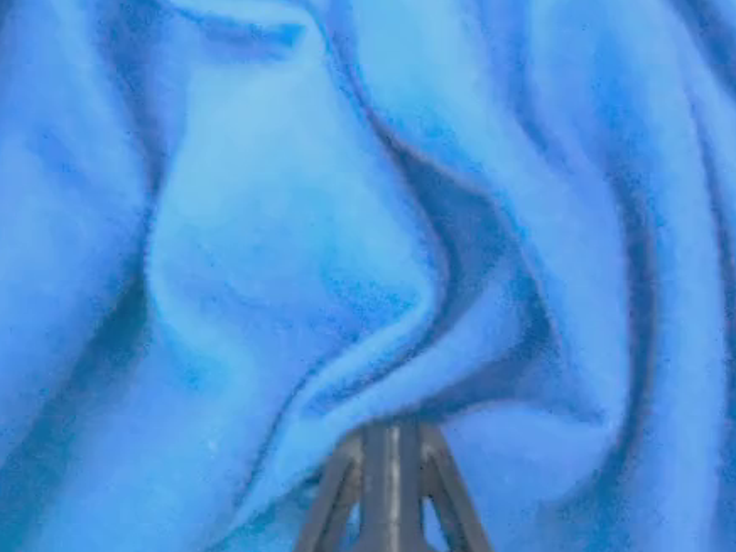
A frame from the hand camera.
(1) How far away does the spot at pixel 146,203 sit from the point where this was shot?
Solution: Along the camera's viewing axis, the spot at pixel 146,203 is 12.4 centimetres out.
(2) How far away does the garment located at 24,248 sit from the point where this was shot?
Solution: Along the camera's viewing axis, the garment located at 24,248 is 11.6 centimetres out.
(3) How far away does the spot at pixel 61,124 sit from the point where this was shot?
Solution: Along the camera's viewing axis, the spot at pixel 61,124 is 12.7 centimetres out.
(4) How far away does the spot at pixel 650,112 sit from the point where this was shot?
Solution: Along the camera's viewing axis, the spot at pixel 650,112 is 11.5 centimetres out.
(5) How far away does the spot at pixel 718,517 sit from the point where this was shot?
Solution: Along the camera's viewing axis, the spot at pixel 718,517 is 11.1 centimetres out.
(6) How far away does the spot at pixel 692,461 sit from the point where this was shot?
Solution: Along the camera's viewing axis, the spot at pixel 692,461 is 10.9 centimetres out.
